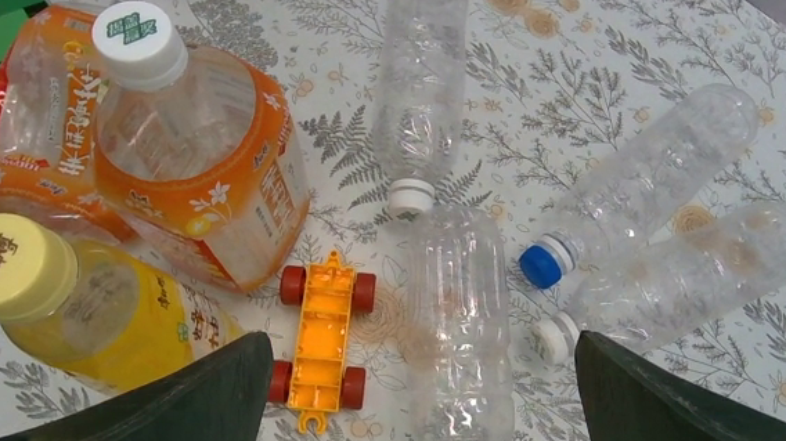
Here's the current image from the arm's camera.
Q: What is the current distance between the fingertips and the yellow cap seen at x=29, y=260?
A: 0.116 meters
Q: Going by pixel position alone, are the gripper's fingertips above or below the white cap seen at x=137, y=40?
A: below
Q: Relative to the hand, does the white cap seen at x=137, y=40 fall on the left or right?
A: left
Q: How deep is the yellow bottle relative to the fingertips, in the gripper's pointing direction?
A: 0.022 meters
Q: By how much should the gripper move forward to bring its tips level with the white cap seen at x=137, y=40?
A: 0.114 meters
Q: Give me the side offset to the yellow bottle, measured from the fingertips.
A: left by 0.111 meters
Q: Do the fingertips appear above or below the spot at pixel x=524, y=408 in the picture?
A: above
